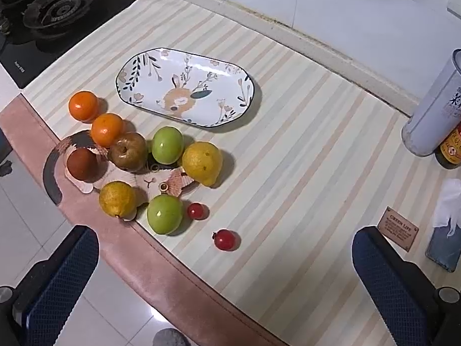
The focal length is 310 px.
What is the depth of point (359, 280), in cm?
41.2
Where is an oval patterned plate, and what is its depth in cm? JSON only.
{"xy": [180, 85], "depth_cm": 60.8}
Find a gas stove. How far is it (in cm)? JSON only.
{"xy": [38, 20], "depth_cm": 74.9}
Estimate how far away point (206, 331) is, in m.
0.386
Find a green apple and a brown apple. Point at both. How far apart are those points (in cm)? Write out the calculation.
Green apple: at (166, 144), depth ≈ 49.1 cm
Brown apple: at (127, 151), depth ≈ 48.0 cm
Offset in the image plane ≈ 6.4 cm
Depth offset = 49.1 - 48.0 = 1.1 cm
Total distance = √(offset in the image plane² + depth offset²) = √(6.4² + 1.1²) = 6.5 cm
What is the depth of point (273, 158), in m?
0.526
